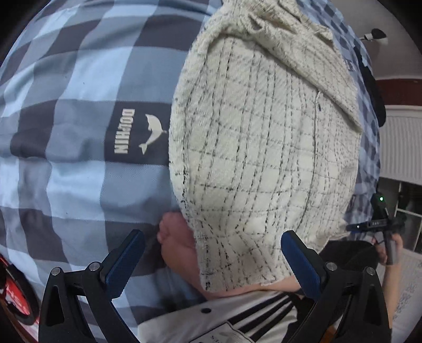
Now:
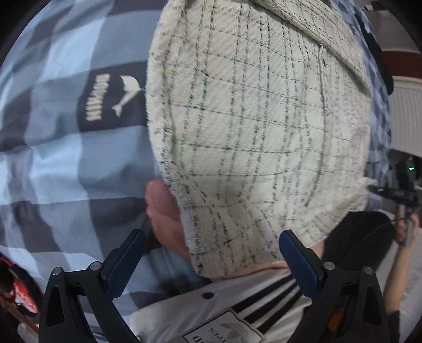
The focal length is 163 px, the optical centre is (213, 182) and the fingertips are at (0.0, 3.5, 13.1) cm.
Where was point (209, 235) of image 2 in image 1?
[216, 260]
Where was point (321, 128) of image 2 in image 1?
[310, 170]
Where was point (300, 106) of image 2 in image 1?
[294, 151]
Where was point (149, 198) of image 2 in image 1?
[163, 226]
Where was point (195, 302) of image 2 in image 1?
[195, 315]
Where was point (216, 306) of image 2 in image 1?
[214, 319]
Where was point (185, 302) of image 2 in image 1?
[187, 316]
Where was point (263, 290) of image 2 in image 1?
[254, 307]
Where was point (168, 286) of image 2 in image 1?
[168, 302]
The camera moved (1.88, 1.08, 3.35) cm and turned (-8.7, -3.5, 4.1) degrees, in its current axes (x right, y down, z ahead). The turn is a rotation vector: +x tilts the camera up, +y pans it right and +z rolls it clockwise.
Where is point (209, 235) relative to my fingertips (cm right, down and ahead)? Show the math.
Match in image 1: (216, 260)
Lens distortion: small
With the camera's turn undone = (216, 260) rotated by (8.7, 3.5, -4.1) degrees = (230, 231)
Parallax in x = 230 - 209 = 21 px
Pixels from centre = 230 - 213 = 17 px
Depth = (focal length * move right - pixels from centre * move ahead) / parallax = (163 * 1.88 - 17 * 3.35) / 21 = (306.44 - 56.95) / 21 = 249.49 / 21 = 11.9 cm
Right of the camera: about -0.3 cm
Down from the camera: about 4.1 cm
From the fingertips = (right, down, depth) - fingertips = (-0.3, 4.1, 11.9) - (0.0, 3.5, 13.1) = (-0.3, 0.6, -1.2) cm
Would closing now pinch that exact spot? yes
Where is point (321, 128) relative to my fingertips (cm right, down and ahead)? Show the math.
Match in image 1: (310, 170)
Lens distortion: too large to triangulate
Depth: about 19.7 cm
Right of the camera: about 16.2 cm
Down from the camera: about -8.2 cm
From the fingertips = (right, down, depth) - fingertips = (16.2, -8.2, 19.7) - (0.0, 3.5, 13.1) = (16.2, -11.7, 6.6) cm
Would closing now pinch that exact spot? no
